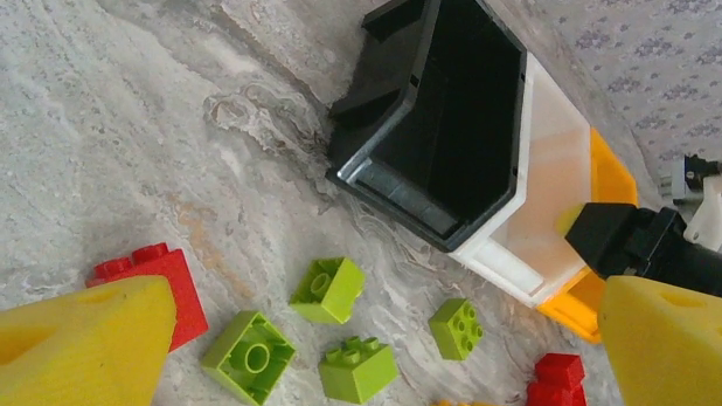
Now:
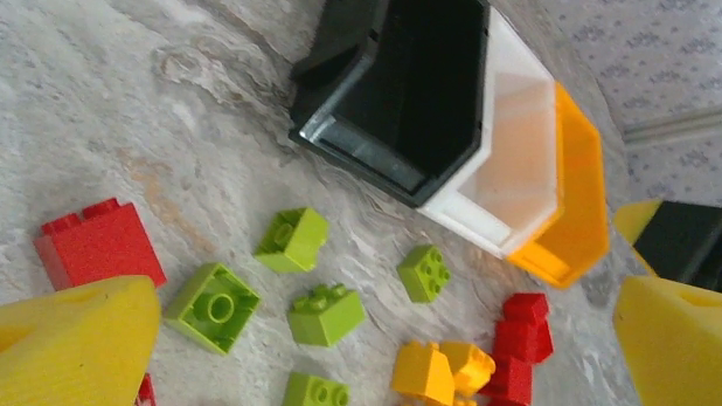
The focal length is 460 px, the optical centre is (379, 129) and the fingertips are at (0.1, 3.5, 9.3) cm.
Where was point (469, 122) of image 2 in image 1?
[504, 168]
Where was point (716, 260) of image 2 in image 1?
out of view
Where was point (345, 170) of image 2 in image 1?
[380, 216]
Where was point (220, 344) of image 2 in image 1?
[254, 395]
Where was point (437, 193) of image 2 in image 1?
[470, 239]
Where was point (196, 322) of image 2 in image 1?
[232, 371]
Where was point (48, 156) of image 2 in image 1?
[105, 198]
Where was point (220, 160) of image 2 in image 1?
[262, 207]
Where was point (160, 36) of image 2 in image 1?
[213, 85]
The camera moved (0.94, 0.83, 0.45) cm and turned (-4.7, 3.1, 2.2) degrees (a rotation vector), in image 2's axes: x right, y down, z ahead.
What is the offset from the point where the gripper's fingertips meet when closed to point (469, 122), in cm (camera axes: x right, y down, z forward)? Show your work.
Match in image 1: (504, 168)
Lens distortion: small
Without the rotation = (504, 168) rotated by (4.7, -3.1, -2.2) degrees = (478, 126)
Shift in x = 478 - 469 = 9 px, too small to triangulate
Depth ≈ 33.2 cm
Right of the camera = (x - centre x) · depth / focal length = (469 - 379) · 33.2 / 460 = 6.5 cm
Down from the camera = (y - centre y) · depth / focal length = (122 - 129) · 33.2 / 460 = -0.5 cm
From the fingertips = (right, down, depth) - fingertips = (6.5, -0.5, 33.2) - (0.1, 3.5, 9.3) = (6.4, -4.0, 23.9) cm
Between the fingers? no
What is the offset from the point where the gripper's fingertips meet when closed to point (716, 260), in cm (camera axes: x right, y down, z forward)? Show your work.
Match in image 1: out of view, so can't triangulate
Depth ≈ 26.3 cm
Right of the camera ≈ 19.6 cm
Down from the camera ≈ 7.6 cm
From the fingertips = (right, down, depth) - fingertips = (19.6, 7.6, 26.3) - (0.1, 3.5, 9.3) = (19.5, 4.1, 17.0) cm
Between the fingers? no
